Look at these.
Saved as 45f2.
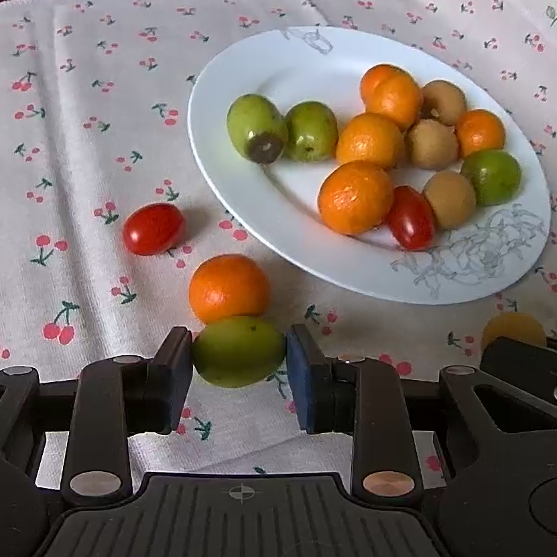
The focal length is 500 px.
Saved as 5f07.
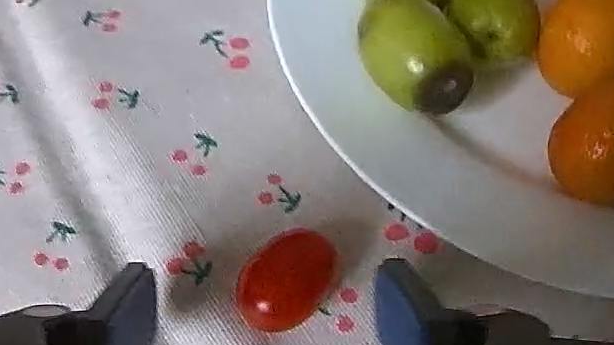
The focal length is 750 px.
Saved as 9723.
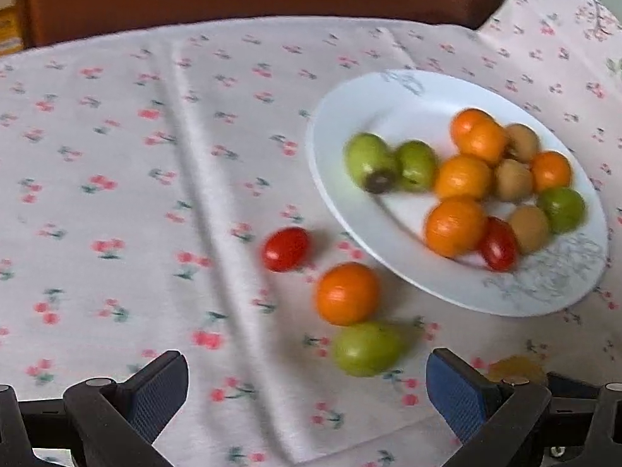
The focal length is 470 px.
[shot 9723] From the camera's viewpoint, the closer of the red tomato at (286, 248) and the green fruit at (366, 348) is the green fruit.
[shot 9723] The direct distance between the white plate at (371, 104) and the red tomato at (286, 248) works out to 13.9 cm.
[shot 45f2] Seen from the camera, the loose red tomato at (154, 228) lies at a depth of 19.7 cm.
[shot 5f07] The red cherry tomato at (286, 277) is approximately 1.9 cm in width.
